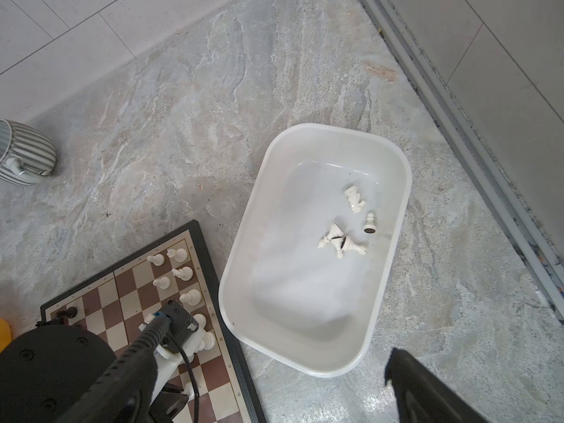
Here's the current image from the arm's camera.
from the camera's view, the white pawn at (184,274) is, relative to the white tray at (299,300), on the left.
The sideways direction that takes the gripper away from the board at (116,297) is right.
